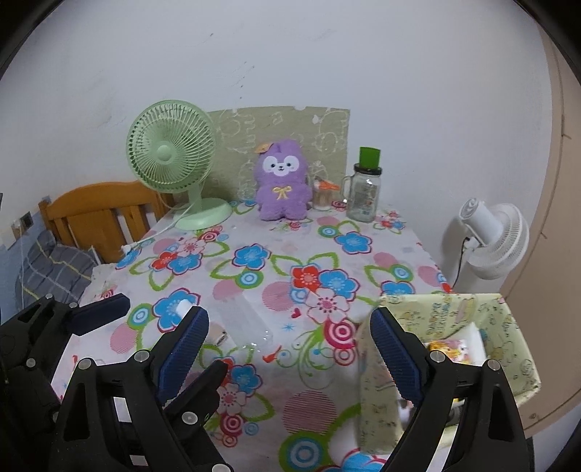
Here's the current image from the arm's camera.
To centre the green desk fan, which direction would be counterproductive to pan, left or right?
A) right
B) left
A
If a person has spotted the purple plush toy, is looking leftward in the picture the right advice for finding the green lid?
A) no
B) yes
A
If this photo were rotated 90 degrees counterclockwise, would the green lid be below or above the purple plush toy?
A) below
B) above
B
